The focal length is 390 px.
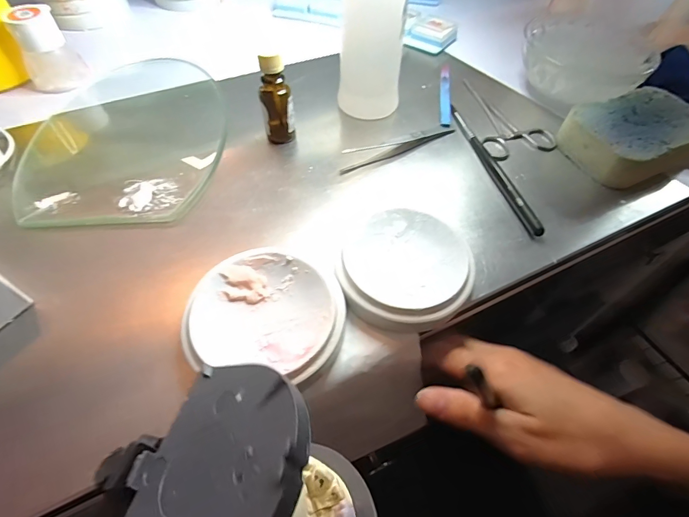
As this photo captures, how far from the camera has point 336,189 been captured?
1.013 ft

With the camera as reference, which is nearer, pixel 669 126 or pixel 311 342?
pixel 311 342

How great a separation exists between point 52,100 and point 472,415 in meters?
0.466

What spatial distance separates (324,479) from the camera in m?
0.145

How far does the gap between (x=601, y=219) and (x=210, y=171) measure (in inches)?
12.75

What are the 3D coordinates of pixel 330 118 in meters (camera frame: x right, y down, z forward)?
(-0.014, -0.136, 0.372)

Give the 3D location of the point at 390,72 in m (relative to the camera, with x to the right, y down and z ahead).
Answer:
(0.041, -0.167, 0.342)

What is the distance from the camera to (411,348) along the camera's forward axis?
241 mm

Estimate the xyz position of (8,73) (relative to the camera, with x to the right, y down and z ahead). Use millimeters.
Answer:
(-327, -180, 379)

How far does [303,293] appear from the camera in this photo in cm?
23.8

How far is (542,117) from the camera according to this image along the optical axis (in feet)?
1.262

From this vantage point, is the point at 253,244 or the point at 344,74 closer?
the point at 253,244

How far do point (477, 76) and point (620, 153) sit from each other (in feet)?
0.588

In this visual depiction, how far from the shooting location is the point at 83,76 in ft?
1.319

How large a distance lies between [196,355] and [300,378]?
2.28 inches

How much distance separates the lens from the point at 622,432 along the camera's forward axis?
0.199 m

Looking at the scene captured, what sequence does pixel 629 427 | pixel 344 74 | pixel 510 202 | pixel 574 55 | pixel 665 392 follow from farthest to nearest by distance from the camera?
1. pixel 665 392
2. pixel 574 55
3. pixel 344 74
4. pixel 510 202
5. pixel 629 427

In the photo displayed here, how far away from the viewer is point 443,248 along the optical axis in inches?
10.13

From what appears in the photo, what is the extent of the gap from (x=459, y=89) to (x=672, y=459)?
34.8 cm

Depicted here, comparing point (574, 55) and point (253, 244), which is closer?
point (253, 244)

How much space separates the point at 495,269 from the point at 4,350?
0.317 m

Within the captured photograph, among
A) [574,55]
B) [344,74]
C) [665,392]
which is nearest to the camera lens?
[344,74]

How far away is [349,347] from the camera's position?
232mm
